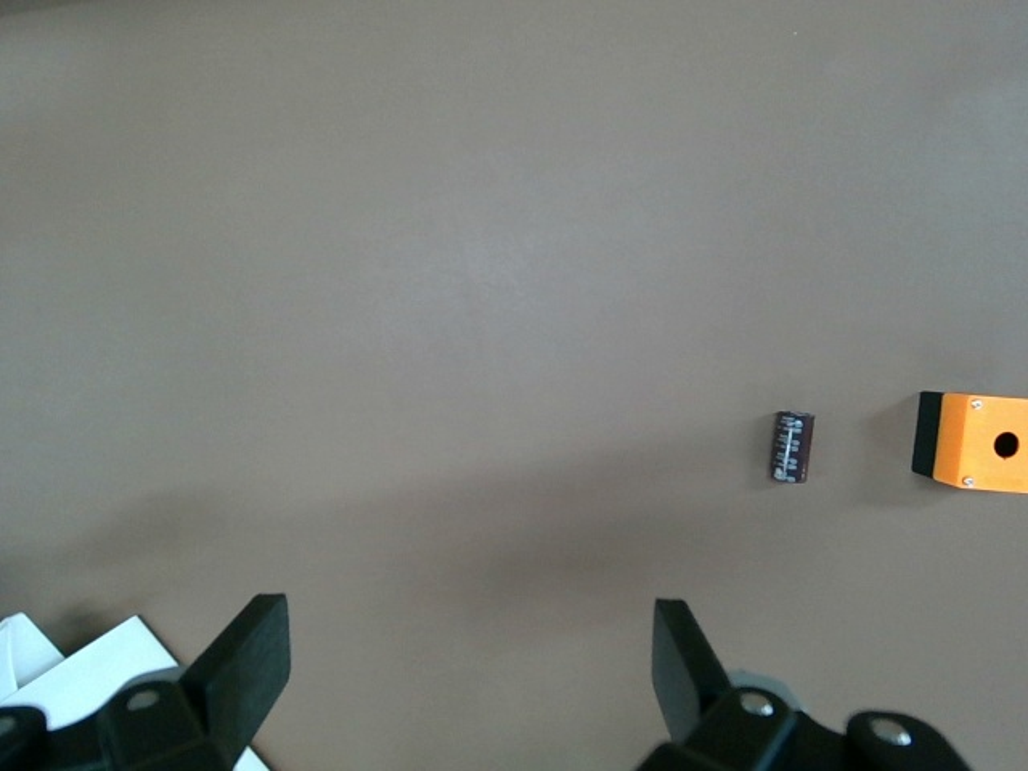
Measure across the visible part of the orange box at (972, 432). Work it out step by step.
True span: about 7.6 cm
Opposite edges: (969, 489), (975, 396)
Span in the image = sqrt((975 - 969)^2 + (489 - 396)^2) = 93 px
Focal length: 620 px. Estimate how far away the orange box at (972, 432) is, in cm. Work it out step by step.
Depth = focal length * true span / span in the image = 620 * 7.6 / 93 = 50.7 cm
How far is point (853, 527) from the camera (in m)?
0.570
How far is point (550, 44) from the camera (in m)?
0.547
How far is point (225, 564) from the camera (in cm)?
58.8
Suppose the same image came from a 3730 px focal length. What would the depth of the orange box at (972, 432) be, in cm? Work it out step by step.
Depth = focal length * true span / span in the image = 3730 * 7.6 / 93 = 304.8 cm
